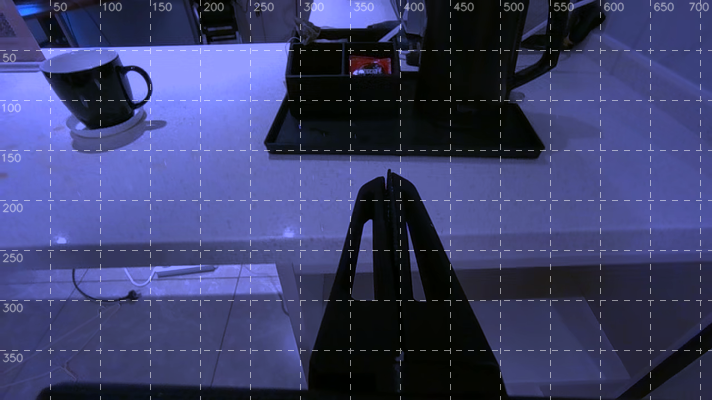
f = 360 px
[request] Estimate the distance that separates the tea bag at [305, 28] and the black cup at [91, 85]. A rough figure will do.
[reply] 12 inches.
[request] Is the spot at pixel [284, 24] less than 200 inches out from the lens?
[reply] Yes.
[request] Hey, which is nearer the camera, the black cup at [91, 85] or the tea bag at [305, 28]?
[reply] The black cup.
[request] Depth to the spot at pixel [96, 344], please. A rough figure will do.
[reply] 46 inches.
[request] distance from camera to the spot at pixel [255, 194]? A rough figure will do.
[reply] 16 inches.
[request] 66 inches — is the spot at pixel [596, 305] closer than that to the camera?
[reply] Yes.
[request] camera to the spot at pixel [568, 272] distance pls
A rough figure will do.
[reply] 30 inches.
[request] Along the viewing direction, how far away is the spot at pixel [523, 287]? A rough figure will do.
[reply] 30 inches.
